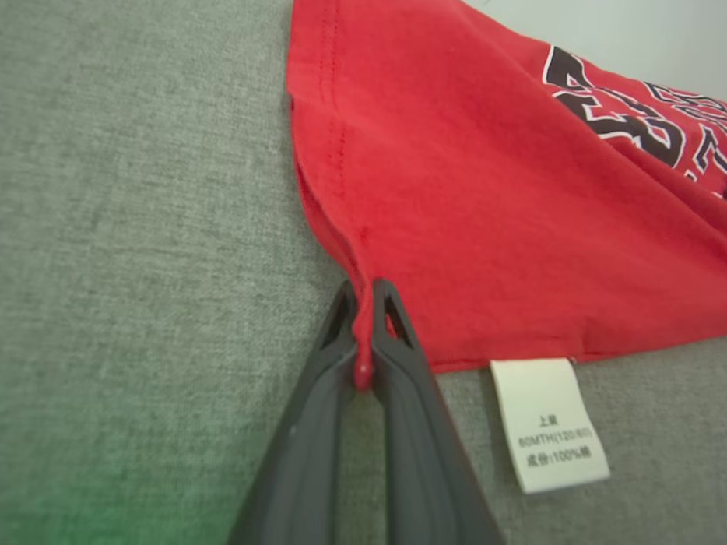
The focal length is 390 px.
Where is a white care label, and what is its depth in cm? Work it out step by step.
Pixel: (557, 452)
Opposite edges: (534, 360), (566, 487)
Size in the image = √((566 − 534)² + (487 − 360)²) = 131 px
Actual size ≈ 3.2 cm
Distance from the camera = focal length × actual size ÷ size in the image = 390 × 3.2 ÷ 131 = 9.5 cm
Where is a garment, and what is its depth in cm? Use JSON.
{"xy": [588, 215], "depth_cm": 15.1}
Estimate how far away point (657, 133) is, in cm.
19.1
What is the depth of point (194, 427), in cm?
7.6
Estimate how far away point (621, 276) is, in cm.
13.9
